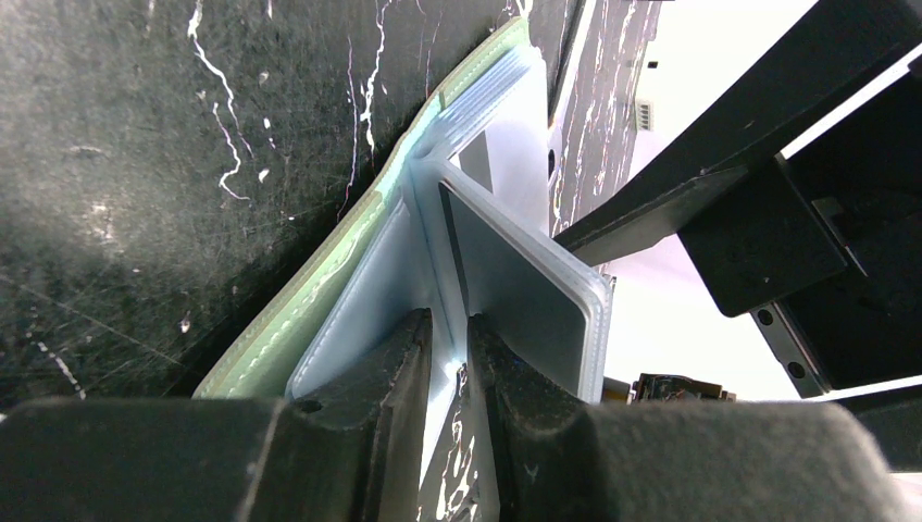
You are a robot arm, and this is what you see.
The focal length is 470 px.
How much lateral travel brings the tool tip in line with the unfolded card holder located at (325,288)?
Close to 2.2 cm to the left.
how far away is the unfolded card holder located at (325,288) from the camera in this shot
It's roughly 9.1 cm from the lens.
